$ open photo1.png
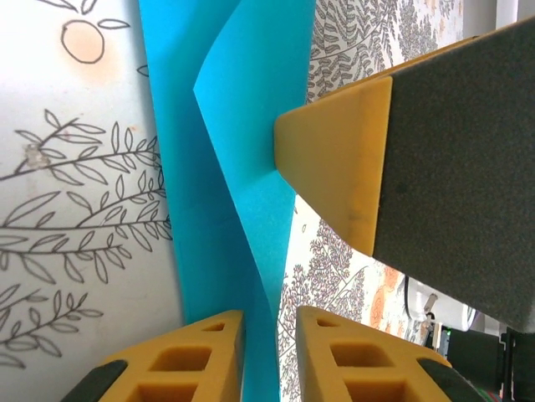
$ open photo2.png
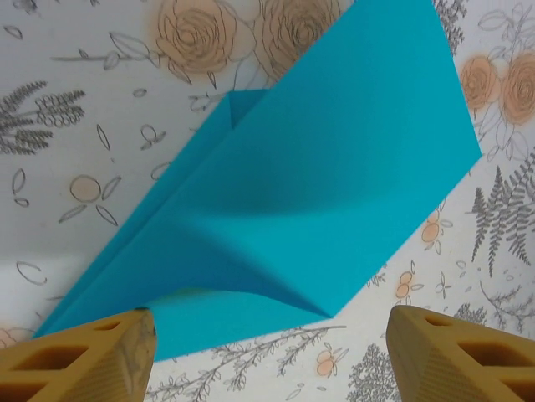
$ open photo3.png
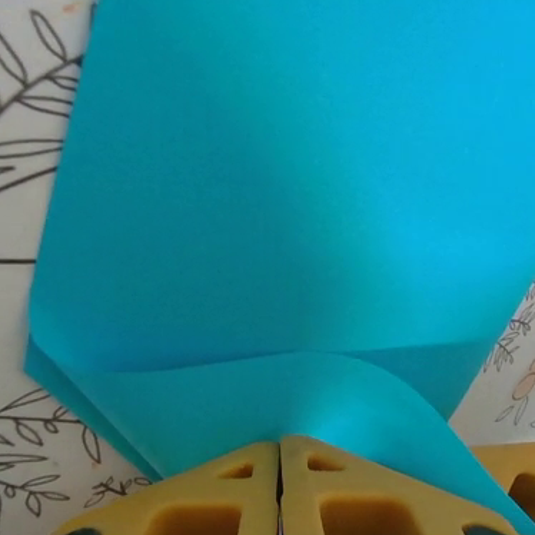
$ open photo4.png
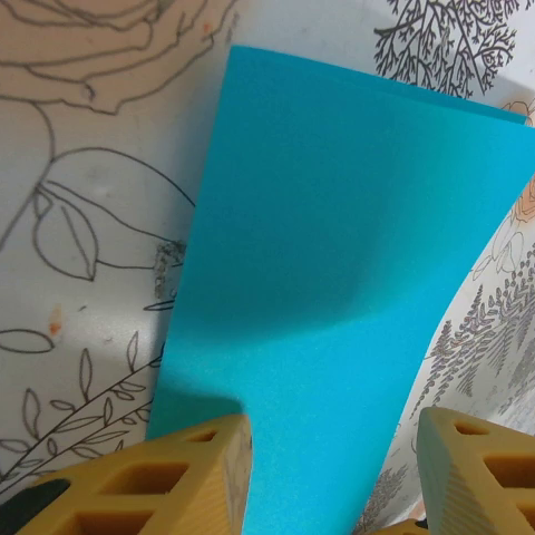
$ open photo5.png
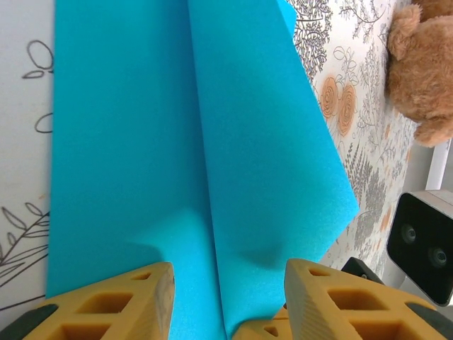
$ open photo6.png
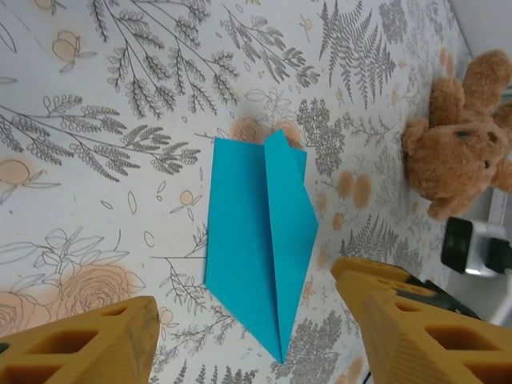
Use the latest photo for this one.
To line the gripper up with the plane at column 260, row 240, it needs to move 0.3 cm to the right.
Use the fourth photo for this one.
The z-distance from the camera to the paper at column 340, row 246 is 8.4 cm.
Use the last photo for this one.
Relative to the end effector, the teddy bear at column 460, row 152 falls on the right.
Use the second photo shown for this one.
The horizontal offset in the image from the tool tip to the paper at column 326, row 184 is 2.3 cm to the right.
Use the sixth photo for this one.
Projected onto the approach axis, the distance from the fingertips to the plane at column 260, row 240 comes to 13.9 cm.
